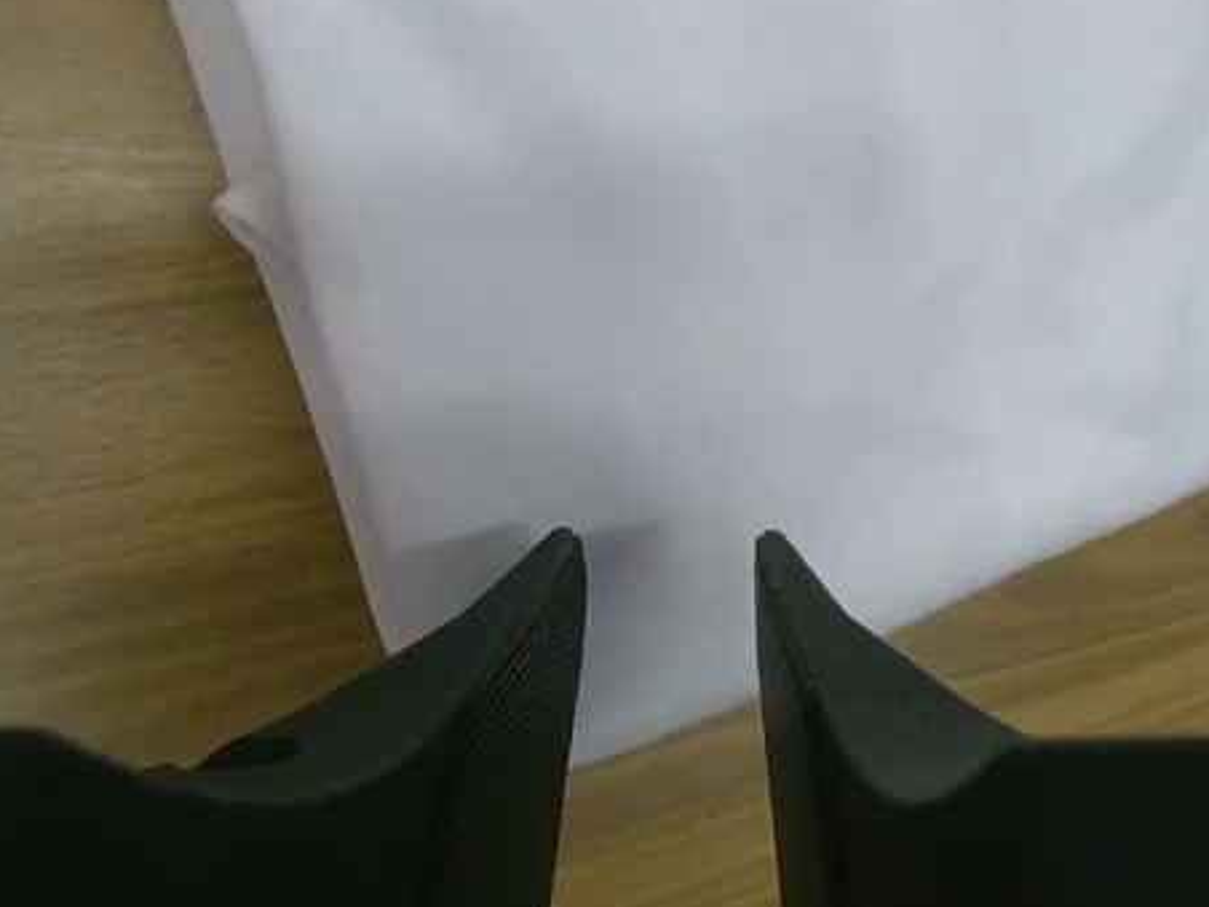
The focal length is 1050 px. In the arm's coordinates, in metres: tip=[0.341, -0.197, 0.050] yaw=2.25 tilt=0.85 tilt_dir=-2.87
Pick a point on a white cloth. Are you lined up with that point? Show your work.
White cloth: pixel (875, 164)
Going straight down, the gripper lands at: (602, 521)
Gap right in the picture ≈ 0.051 m
Gap up in the picture ≈ 0.059 m
Picture right, in the arm's axes = (cos(yaw), sin(yaw)) = (cos(2.25), sin(2.25)) = (-0.628, 0.778)
Picture up, in the arm's axes = (-sin(yaw), cos(yaw)) = (-0.778, -0.628)
Move = gap right * picture right + gap up * picture up = 0.051 * (-0.628, 0.778) + 0.059 * (-0.778, -0.628) = (-0.078, 0.003) m
New position = tip + move = (0.341, -0.197) + (-0.078, 0.003) = (0.263, -0.194) m
Length of the move = sqrt((-0.078)^2 + 0.003^2) = 0.078 m
Lined up (within 0.02 m)? 0.078 >= 0.02, so no
